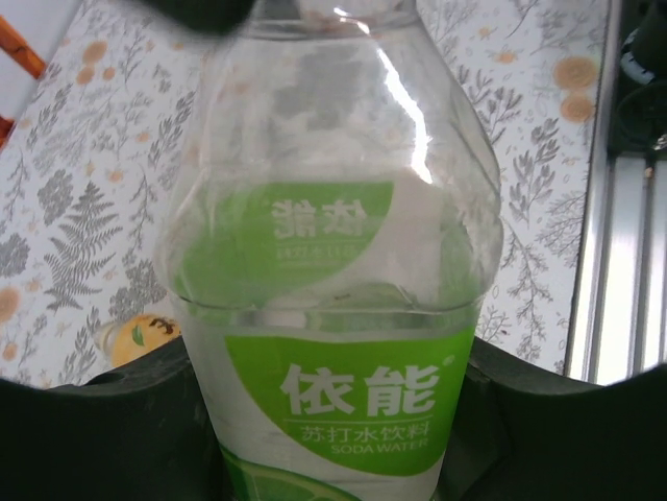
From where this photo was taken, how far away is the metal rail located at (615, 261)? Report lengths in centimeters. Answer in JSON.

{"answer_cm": 33}

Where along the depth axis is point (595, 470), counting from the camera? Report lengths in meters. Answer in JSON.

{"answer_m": 0.05}

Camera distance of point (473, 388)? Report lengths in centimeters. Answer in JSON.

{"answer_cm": 8}

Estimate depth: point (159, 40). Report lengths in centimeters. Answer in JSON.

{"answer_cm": 55}

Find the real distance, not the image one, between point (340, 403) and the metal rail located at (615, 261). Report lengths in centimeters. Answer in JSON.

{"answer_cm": 35}

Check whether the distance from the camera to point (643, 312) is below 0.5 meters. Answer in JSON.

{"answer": true}

